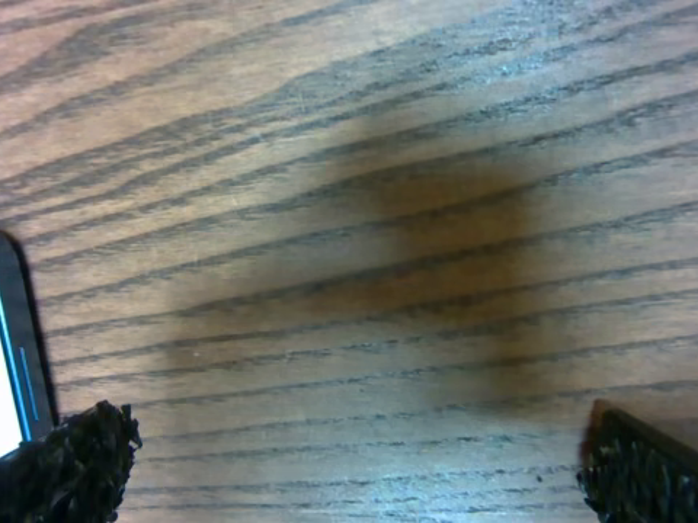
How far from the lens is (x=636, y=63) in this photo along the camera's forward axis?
85 mm

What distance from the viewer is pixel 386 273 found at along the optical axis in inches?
3.95

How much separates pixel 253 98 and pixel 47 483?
0.254ft

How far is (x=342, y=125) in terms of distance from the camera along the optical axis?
0.097 m

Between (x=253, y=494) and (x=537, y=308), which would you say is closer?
(x=537, y=308)

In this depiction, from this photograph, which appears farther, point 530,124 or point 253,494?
point 253,494

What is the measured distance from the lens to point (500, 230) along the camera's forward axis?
0.094 m

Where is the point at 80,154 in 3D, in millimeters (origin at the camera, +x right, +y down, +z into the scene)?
(-61, -24, 110)

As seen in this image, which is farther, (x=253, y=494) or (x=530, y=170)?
(x=253, y=494)

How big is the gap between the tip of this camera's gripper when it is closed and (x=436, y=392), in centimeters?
1.8

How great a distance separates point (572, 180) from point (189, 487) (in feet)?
0.374

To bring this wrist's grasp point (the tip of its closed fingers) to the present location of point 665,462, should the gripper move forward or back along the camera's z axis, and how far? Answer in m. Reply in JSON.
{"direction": "back", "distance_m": 0.023}

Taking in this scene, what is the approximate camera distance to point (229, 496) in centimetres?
11.7

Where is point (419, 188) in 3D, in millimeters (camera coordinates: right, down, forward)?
(15, -15, 96)

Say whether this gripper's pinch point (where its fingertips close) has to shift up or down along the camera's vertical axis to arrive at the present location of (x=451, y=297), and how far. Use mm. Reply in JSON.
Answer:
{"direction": "up", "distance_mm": 27}

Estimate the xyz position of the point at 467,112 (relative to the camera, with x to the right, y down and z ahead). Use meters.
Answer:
(0.023, -0.029, 0.092)

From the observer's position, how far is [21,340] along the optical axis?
0.376ft

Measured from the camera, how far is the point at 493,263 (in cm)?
9.6

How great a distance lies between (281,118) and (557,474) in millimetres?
97

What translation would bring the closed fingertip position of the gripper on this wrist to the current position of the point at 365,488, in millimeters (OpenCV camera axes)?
(0, 19, 15)

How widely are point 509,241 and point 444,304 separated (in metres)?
0.019

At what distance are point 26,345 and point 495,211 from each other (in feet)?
0.371

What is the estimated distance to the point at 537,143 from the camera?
0.296 feet

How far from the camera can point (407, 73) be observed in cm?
9.3

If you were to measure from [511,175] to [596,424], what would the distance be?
56mm
